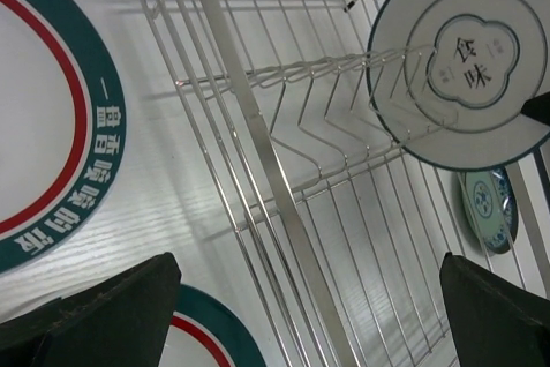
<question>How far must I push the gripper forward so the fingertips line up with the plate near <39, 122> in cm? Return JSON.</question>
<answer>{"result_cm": 12.4}</answer>
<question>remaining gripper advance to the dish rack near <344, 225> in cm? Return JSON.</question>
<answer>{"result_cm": 18.2}</answer>
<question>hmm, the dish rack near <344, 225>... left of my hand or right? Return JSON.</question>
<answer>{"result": "right"}</answer>
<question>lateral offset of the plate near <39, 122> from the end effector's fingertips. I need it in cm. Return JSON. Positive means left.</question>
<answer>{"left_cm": 15.8}</answer>
